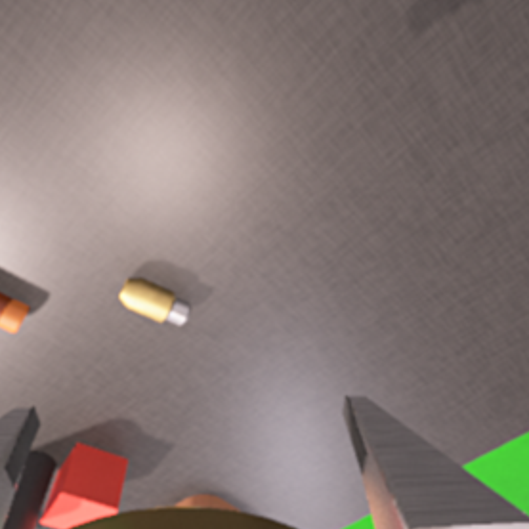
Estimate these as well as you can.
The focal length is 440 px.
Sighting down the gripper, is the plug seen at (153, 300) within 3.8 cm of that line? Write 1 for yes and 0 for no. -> 0
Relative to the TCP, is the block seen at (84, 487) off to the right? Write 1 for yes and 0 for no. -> 0
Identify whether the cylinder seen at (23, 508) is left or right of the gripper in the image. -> left
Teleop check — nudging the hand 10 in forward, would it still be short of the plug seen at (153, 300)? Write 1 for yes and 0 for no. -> 0
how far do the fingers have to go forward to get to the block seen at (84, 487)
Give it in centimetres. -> ~10.6 cm
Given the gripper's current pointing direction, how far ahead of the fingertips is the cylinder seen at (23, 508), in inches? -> ~3.7 in
